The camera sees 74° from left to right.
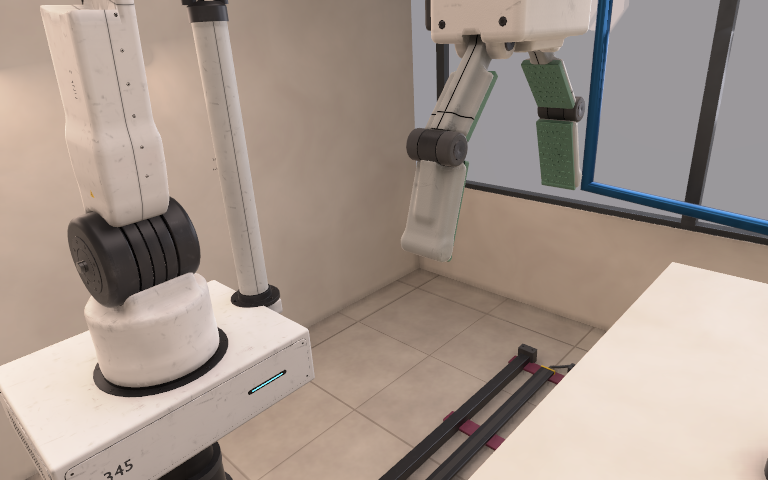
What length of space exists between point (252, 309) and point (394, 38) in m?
1.94

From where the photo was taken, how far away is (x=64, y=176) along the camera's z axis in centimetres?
158.6

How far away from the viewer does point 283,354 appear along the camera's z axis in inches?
31.53

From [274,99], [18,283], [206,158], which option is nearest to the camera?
[18,283]

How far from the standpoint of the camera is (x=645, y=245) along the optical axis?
2.08 meters

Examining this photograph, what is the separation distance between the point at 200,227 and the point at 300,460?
3.039 feet

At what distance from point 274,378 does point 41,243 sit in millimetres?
1203

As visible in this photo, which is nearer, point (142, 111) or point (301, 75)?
point (142, 111)

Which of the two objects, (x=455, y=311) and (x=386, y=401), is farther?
(x=455, y=311)

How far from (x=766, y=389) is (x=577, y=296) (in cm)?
165.4

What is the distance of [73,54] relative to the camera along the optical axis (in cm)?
55.5

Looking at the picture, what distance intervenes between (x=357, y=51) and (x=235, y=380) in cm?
190.8

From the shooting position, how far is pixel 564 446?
26.49 inches

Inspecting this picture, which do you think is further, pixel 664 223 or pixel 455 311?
pixel 455 311

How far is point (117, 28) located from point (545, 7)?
51.3 cm

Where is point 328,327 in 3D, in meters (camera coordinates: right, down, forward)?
(-0.270, 0.425, 2.485)

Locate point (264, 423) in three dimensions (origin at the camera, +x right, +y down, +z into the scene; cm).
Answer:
(-44.2, 67.9, 189.0)

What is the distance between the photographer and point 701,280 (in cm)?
106.9

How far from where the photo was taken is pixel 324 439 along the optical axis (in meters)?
1.80

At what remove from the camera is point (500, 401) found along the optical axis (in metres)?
1.93

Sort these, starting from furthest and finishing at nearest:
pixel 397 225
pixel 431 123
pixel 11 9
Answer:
pixel 397 225 → pixel 11 9 → pixel 431 123

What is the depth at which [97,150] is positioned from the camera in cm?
59.1

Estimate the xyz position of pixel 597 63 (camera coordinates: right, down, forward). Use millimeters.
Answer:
(774, -640, 1852)
